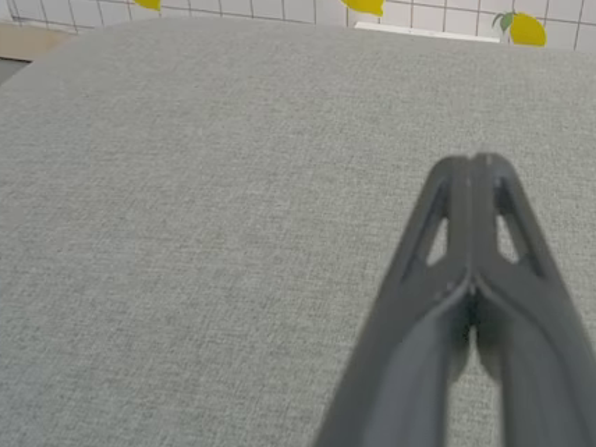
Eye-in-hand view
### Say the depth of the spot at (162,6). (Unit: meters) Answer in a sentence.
The spot at (162,6) has a depth from the camera of 1.054 m.

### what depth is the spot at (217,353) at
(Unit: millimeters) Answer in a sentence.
Along the camera's viewing axis, the spot at (217,353) is 256 mm out.

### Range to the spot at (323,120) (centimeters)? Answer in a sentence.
Seen from the camera, the spot at (323,120) lies at a depth of 36.4 cm.

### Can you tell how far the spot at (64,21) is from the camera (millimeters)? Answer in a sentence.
The depth of the spot at (64,21) is 1123 mm.

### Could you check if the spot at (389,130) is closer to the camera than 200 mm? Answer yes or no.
no

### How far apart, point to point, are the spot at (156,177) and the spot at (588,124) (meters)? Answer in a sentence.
The actual distance between the spot at (156,177) and the spot at (588,124) is close to 0.223 m.

